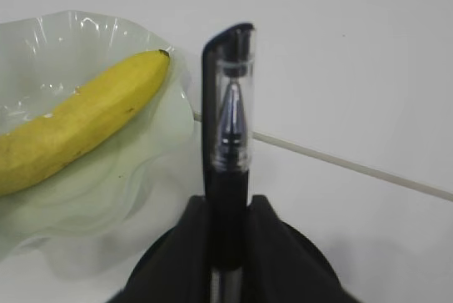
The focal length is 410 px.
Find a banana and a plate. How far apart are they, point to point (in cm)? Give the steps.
Banana: pixel (8, 163), depth ≈ 27.8 cm
Plate: pixel (22, 66), depth ≈ 34.6 cm
Offset in the image plane ≈ 7.9 cm
Depth offset = 34.6 − 27.8 = 6.8 cm
Straight-line distance = √(offset in the image plane² + depth offset²) = √(7.9² + 6.8²) = 10.4 cm
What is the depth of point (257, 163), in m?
0.310
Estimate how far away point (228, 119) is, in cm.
10.6
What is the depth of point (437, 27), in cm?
39.5
